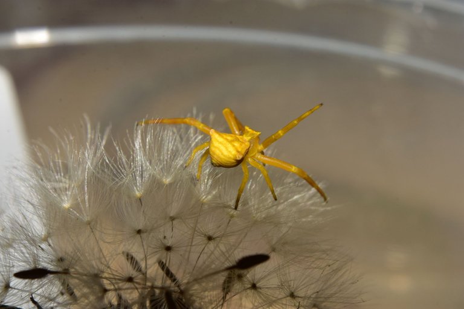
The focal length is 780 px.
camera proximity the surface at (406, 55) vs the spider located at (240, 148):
The spider located at (240, 148)
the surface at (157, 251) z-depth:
70 millimetres
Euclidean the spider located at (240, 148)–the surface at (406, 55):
42 millimetres
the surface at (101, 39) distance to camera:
107 millimetres
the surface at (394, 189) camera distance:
97 millimetres
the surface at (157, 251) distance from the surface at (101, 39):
46 millimetres
